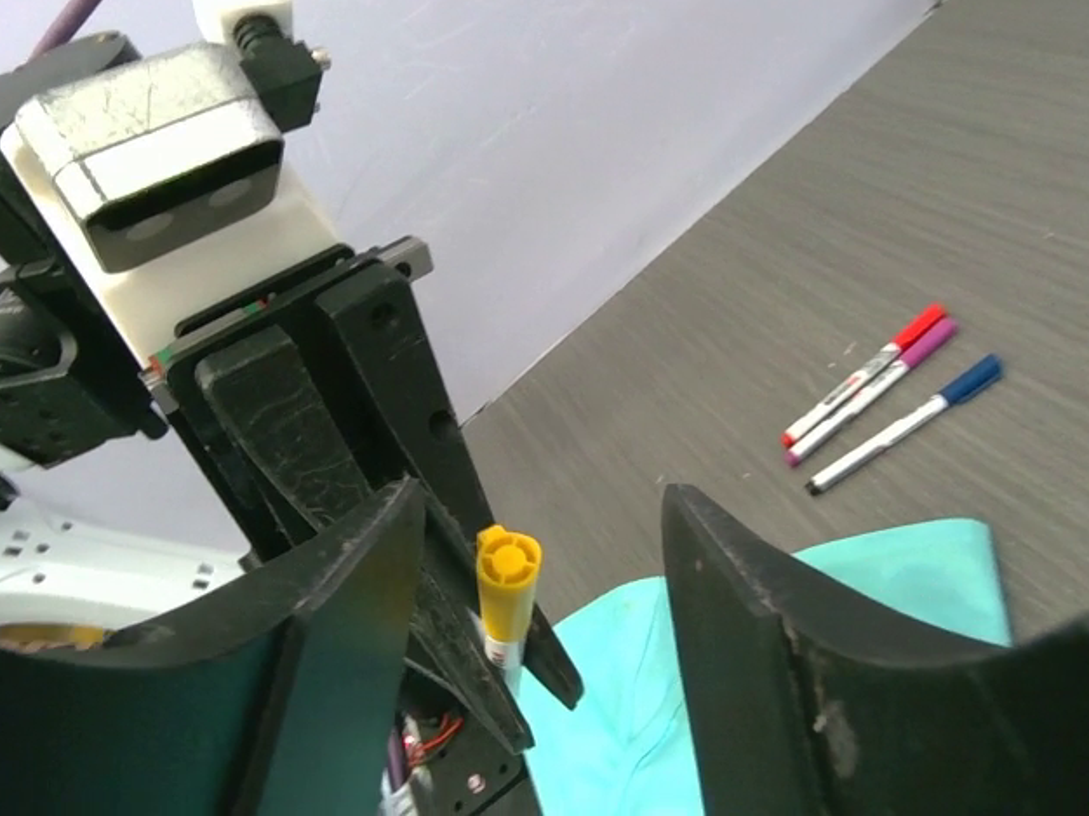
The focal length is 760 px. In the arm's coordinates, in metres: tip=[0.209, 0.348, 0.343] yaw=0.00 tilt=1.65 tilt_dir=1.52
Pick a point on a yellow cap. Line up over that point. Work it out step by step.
Yellow cap: pixel (508, 559)
Going straight down, the gripper lands: below the image
Error right in the image ≈ -0.007 m
Error up in the image ≈ -0.011 m, ignoring height (the point only appears above the landing spot because of the viewpoint)
Image right, in the arm's axes = (cos(yaw), sin(yaw)) = (cos(0.00), sin(0.00)) = (1.000, 0.000)
Image up, in the arm's axes = (-sin(yaw), cos(yaw)) = (0.000, 1.000)
Move = error right × image right + error up × image up = -0.007 × (1.000, 0.000) + (-0.011) × (0.000, 1.000) = (-0.007, -0.011) m
Goal = tip + move = (0.209, 0.348) + (-0.007, -0.011) = (0.202, 0.337) m
Distance to move = √((-0.007)² + (-0.011)²) = 0.013 m
Already lined up (within 0.02 m)? 0.013 < 0.02, so yes
